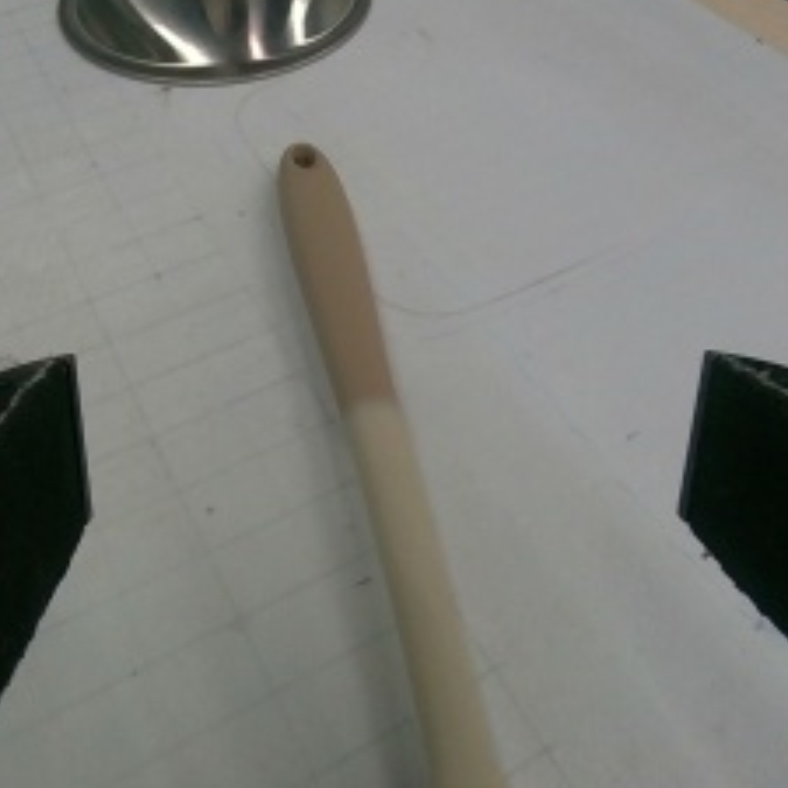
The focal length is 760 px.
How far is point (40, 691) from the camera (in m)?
0.175
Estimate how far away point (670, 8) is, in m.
0.350
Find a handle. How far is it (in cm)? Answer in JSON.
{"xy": [323, 236], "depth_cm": 24.5}
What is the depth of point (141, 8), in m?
0.347
